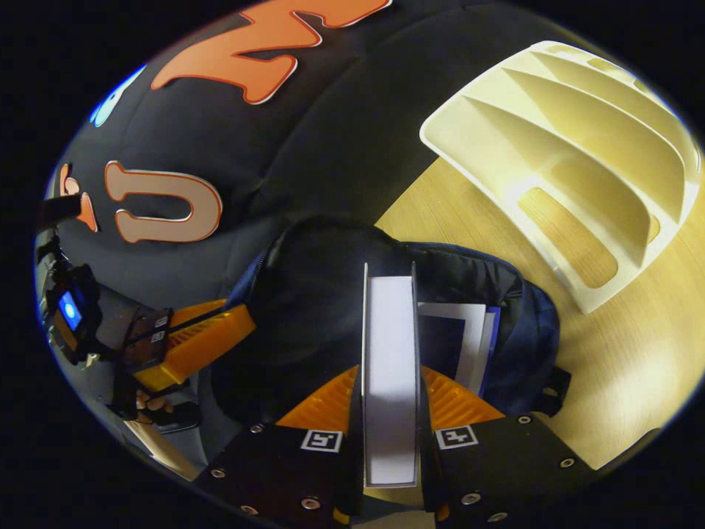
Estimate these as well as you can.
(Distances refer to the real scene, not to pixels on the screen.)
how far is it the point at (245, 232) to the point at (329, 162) About 24.5 cm, straight-line.
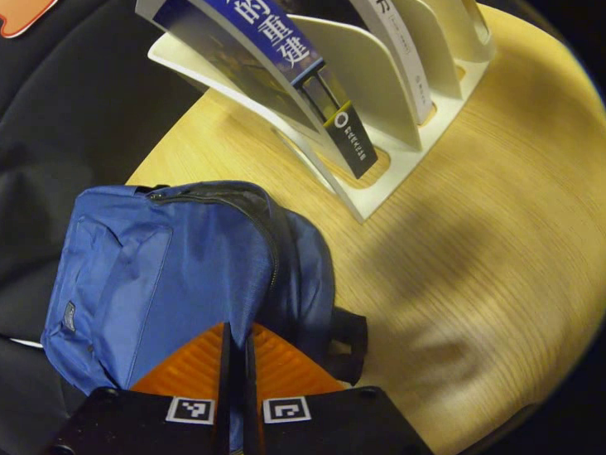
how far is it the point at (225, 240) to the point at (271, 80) About 13.7 cm, straight-line.
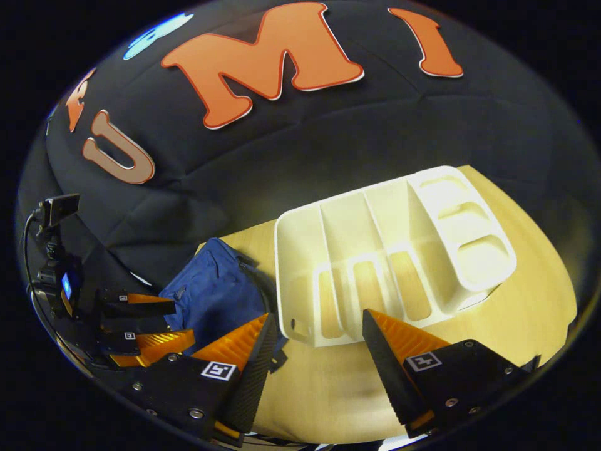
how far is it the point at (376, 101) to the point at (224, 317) About 60.5 cm, straight-line.
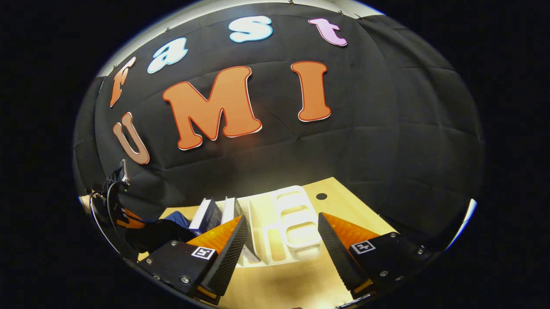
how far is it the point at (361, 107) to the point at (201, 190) About 94.7 cm, straight-line.
